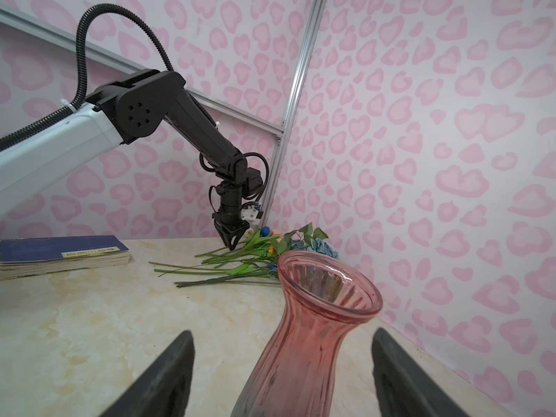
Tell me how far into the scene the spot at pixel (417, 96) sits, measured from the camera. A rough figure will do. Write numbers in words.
sixty-two centimetres
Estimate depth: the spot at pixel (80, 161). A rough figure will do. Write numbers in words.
thirty-three centimetres
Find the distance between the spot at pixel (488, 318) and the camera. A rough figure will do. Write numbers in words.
forty-eight centimetres
